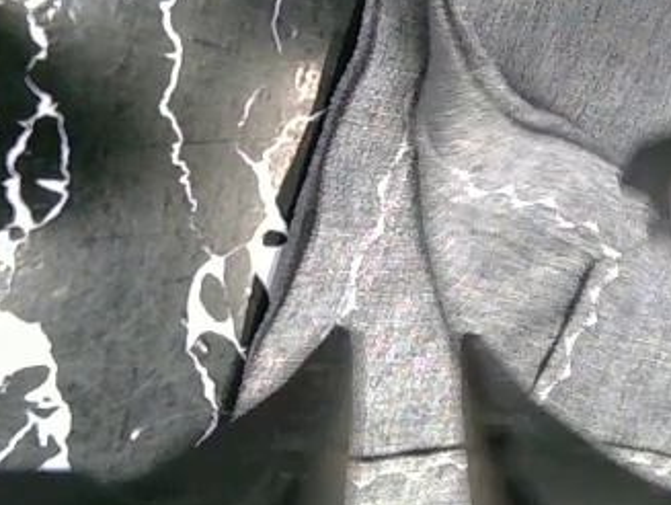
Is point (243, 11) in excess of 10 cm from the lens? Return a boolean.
True
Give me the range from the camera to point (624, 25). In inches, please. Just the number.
8.8
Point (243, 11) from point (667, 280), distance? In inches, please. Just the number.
7.7
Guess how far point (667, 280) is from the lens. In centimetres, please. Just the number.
28.6
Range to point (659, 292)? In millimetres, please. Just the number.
286
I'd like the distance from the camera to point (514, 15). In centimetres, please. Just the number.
20.3
